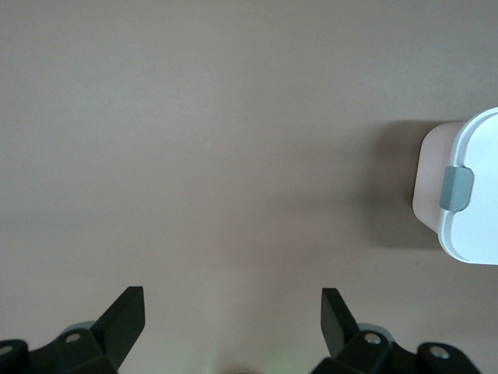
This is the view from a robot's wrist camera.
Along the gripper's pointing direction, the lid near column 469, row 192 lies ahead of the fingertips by 275 mm.
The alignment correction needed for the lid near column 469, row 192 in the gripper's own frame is 327 mm to the right and 35 mm up.
